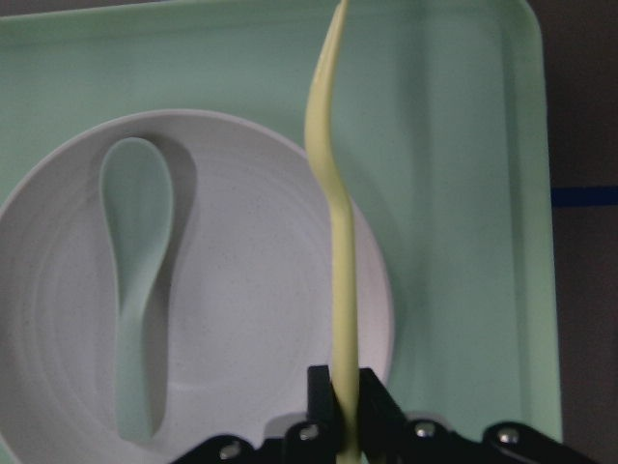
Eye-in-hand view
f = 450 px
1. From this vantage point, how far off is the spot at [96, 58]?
It's roughly 23.3 centimetres from the lens.
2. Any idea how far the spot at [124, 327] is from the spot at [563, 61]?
About 25.7 centimetres.
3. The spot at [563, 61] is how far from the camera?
I'd say 22.5 centimetres.
